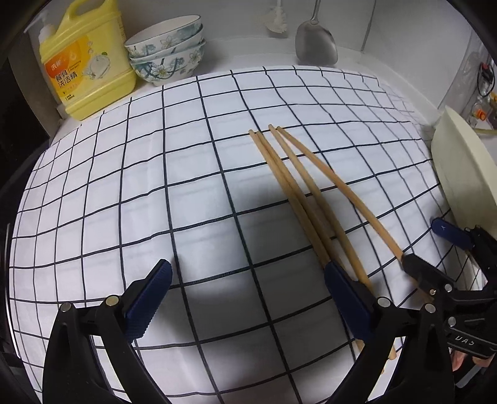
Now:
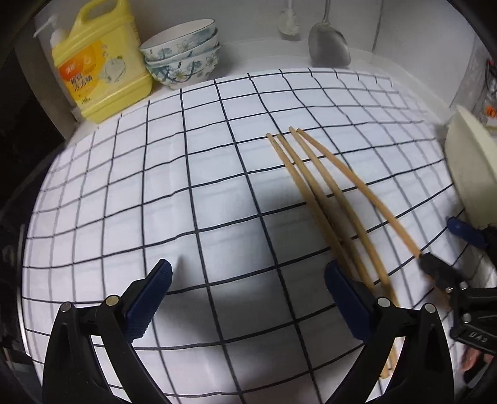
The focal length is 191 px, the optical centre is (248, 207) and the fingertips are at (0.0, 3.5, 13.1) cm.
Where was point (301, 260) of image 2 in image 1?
[278, 260]
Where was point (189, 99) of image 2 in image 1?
[170, 96]
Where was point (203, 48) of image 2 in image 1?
[187, 45]
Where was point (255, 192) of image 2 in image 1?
[230, 192]
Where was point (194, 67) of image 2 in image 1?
[177, 64]
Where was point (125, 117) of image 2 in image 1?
[107, 114]
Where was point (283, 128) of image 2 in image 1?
[262, 125]
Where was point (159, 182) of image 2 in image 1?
[136, 181]
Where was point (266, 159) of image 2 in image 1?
[243, 157]
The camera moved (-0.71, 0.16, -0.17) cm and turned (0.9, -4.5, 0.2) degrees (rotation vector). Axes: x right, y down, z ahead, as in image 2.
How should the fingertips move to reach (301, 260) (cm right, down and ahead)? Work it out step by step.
In image 1: (278, 260)
Lens distortion: small
Corrected for the turn = (278, 260) rotated by (-0.9, 4.5, -0.2) degrees = (294, 264)
Shift in x = 294 - 301 = -7 px, too small to triangulate
Depth ≈ 12.1 cm
Right of the camera ≈ 3.5 cm
Down from the camera ≈ 3.5 cm
From the fingertips = (right, down, depth) - fingertips = (3.5, 3.5, 12.1) - (0.0, 3.5, 13.1) = (3.5, 0.0, -1.0) cm
Would the fingertips close on that exact spot? maybe
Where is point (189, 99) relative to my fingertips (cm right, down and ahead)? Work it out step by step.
In image 1: (170, 96)
Lens distortion: too large to triangulate
Depth ≈ 20.2 cm
Right of the camera ≈ -7.4 cm
Down from the camera ≈ -13.5 cm
From the fingertips = (right, down, depth) - fingertips = (-7.4, -13.5, 20.2) - (0.0, 3.5, 13.1) = (-7.4, -17.0, 7.1) cm
Would the fingertips close on that exact spot? no
